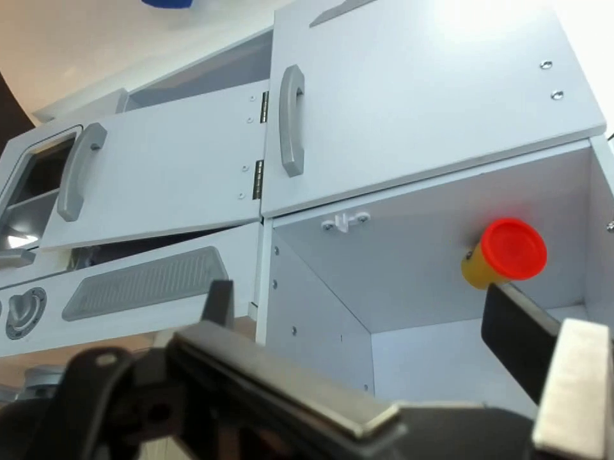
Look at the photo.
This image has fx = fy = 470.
From where the camera stands, is the red-and-yellow tub at (513, 250) or point (72, 298) closer?
the red-and-yellow tub at (513, 250)

What distance separates point (31, 324) from the camera? Measure in centimetres.
47.7cm

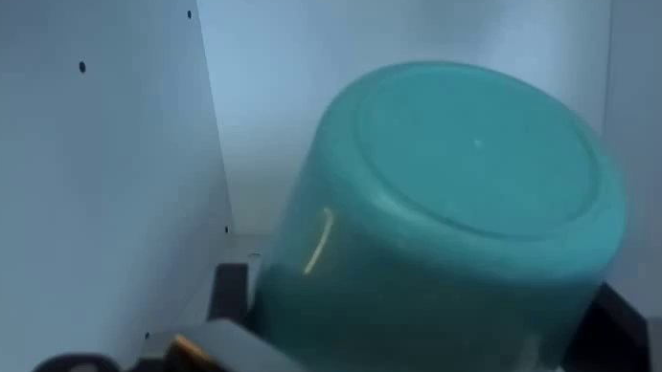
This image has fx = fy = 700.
From where the camera stands, is point (463, 0) or point (61, 182) closer?
point (61, 182)

What distance separates the teal cup at (471, 156) from the camera? Measure in centimetres.
12.7cm

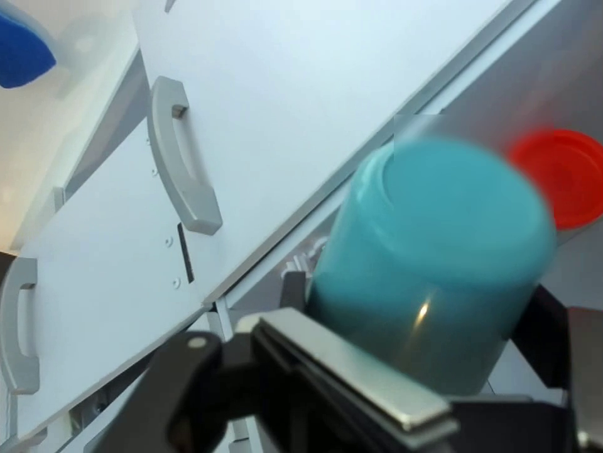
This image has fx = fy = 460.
From where the camera stands, is the teal cup at (440, 252) or point (404, 61) closer?
the teal cup at (440, 252)

What distance separates point (101, 152) from the camera? Measure in centimetres.
54.2cm

